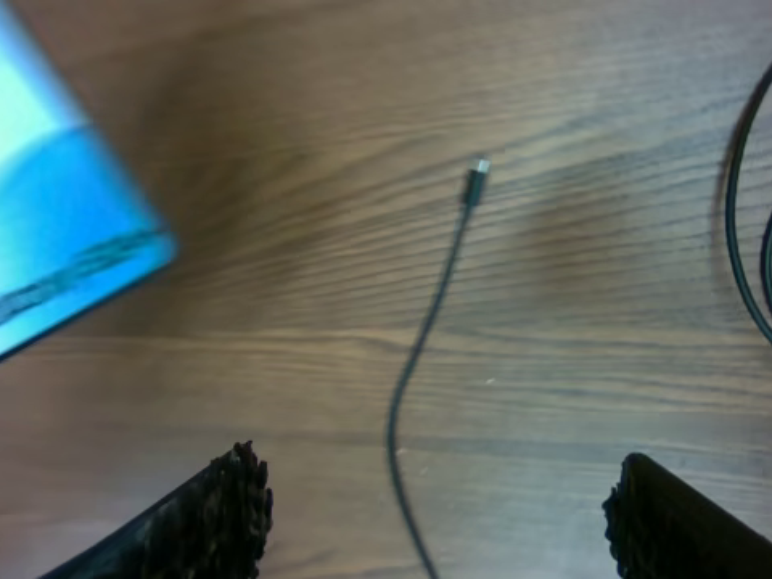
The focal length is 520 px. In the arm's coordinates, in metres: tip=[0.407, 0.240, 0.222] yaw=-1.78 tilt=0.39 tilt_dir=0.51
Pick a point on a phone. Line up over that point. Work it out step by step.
Phone: at (55, 238)
Going straight down, the gripper lands at: (550, 296)
Error right in the picture ≈ -0.150 m
Error up in the picture ≈ 0.040 m
Picture right, in the arm's axes = (cos(yaw), sin(yaw)) = (cos(-1.78), sin(-1.78)) = (-0.208, -0.978)
Picture up, in the arm's axes = (-sin(yaw), cos(yaw)) = (0.978, -0.208)
Move = error right × picture right + error up × picture up = -0.150 × (-0.208, -0.978) + 0.040 × (0.978, -0.208) = (0.070, 0.138) m
Goal = tip + move = (0.407, 0.240) + (0.070, 0.138) = (0.477, 0.378) m
Length of the move = √(0.070² + 0.138²) = 0.155 m
Lined up to begin with (within 0.02 m)? 0.155 ≥ 0.02, so no
